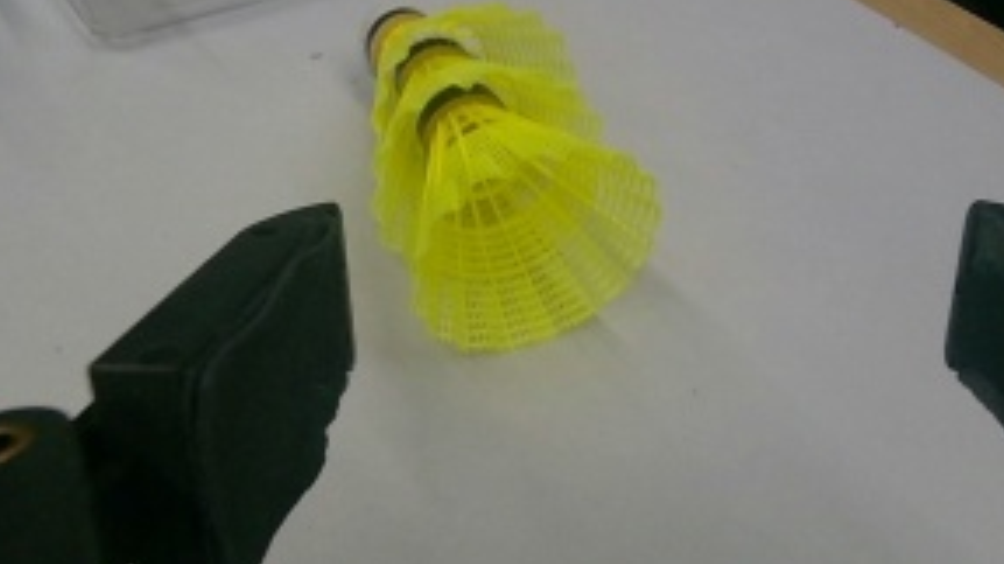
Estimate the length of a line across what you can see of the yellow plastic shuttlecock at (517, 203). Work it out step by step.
Physical span ≈ 7.9 cm
Opposite edges: (514, 58), (520, 345)
Span in pixels = √((520 - 514)² + (345 - 58)²) = 287 px
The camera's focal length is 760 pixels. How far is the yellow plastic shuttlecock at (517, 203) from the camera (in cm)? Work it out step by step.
Distance = focal length × physical span / span in pixels = 760 × 7.9 / 287 = 20.9 cm
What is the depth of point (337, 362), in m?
0.09
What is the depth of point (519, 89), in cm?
20.8
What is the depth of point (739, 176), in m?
0.27
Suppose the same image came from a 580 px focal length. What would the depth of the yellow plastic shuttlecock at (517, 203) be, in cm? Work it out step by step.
Distance = focal length × physical span / span in pixels = 580 × 7.9 / 287 = 16.0 cm
